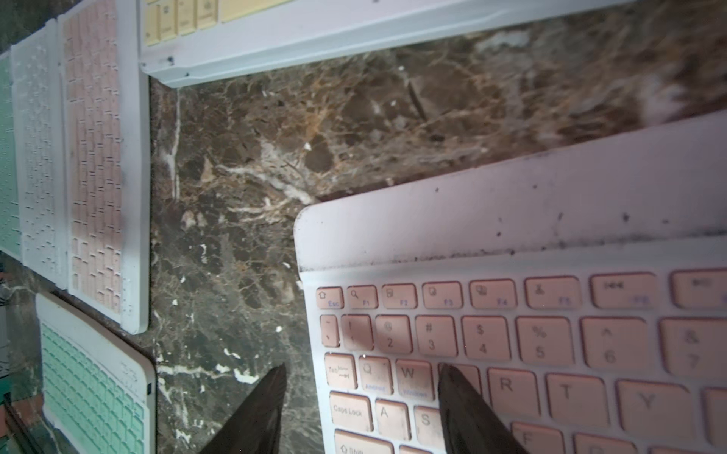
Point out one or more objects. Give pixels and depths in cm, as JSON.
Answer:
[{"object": "skewed pink keypad", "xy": [510, 333], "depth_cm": 8.5}]

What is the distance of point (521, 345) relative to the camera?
84 mm

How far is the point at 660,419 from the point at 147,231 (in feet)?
0.904

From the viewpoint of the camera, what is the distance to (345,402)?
11.5cm

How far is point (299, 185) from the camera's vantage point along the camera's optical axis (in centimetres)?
12.7

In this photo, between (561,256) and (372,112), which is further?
(372,112)

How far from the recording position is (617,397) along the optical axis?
0.074 metres

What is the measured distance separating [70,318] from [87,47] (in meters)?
0.243

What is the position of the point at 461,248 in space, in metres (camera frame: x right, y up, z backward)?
(0.037, -0.005, -0.093)

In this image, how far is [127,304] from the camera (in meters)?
0.201

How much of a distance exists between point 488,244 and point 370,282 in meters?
0.048

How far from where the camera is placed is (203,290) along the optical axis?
16.8 cm

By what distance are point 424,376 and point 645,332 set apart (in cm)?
6.6

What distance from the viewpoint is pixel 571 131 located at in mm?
79

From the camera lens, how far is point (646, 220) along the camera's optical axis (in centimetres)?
7.2

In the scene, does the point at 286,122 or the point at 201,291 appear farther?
the point at 201,291

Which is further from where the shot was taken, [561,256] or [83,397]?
[83,397]

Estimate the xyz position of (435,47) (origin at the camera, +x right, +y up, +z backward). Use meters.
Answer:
(0.028, 0.065, -0.095)
